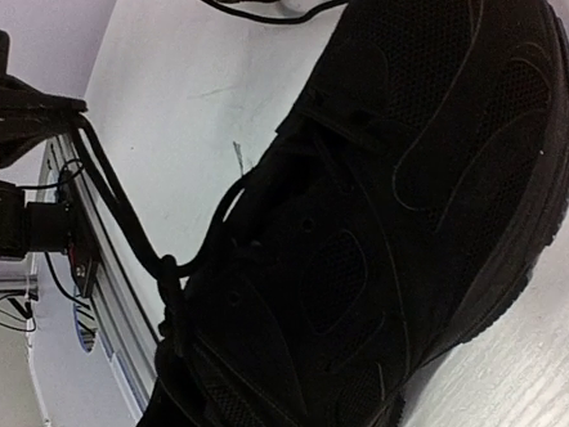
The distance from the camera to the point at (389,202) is 13 cm.
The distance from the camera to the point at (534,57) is 12 cm.
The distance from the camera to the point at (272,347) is 13 cm.
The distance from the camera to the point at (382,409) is 16 cm.
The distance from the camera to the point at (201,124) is 33 cm.
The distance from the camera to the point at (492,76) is 12 cm.
